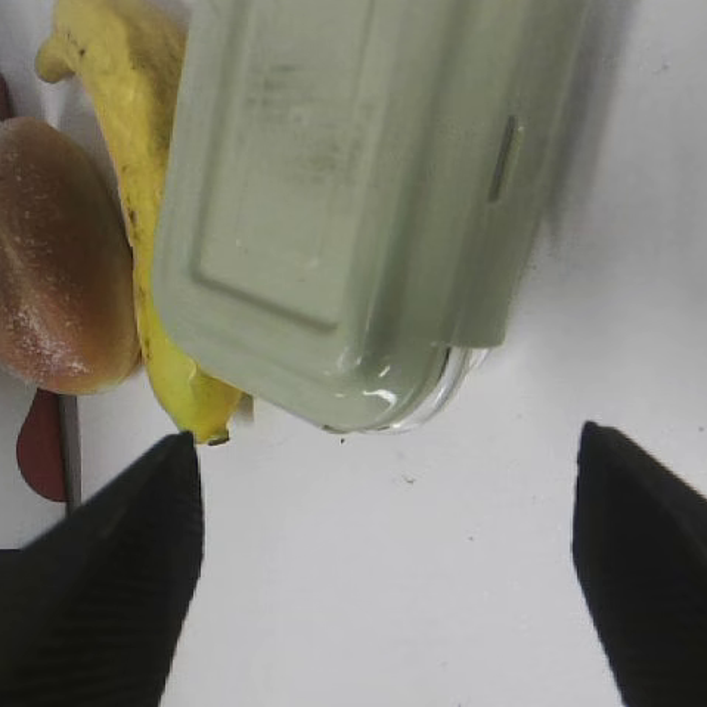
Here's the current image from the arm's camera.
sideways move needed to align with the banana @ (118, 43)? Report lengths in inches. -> Left by 3.4 inches
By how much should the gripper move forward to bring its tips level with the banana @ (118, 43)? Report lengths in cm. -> About 16.7 centimetres
